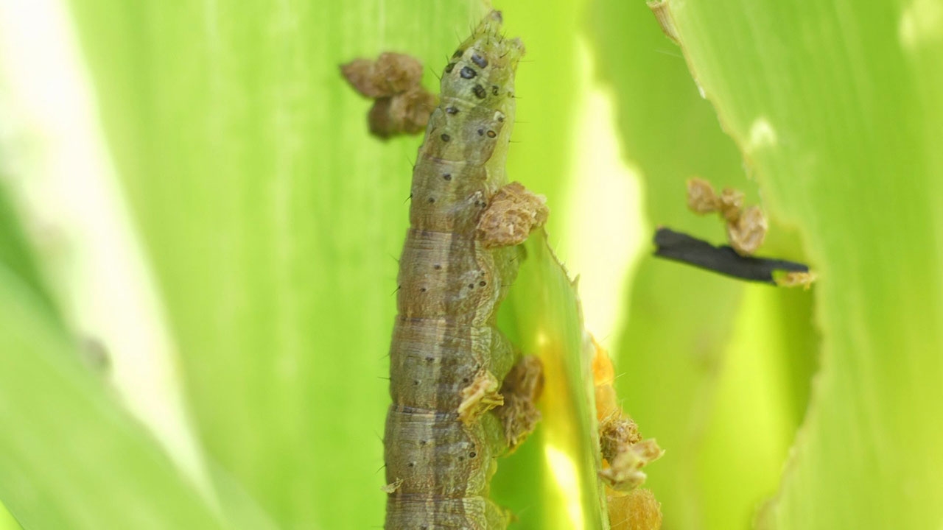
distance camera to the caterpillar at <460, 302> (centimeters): 4
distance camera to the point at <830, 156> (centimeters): 3
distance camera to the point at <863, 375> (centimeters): 3
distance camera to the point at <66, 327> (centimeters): 3
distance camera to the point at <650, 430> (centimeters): 4
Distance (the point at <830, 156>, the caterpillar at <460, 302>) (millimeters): 18
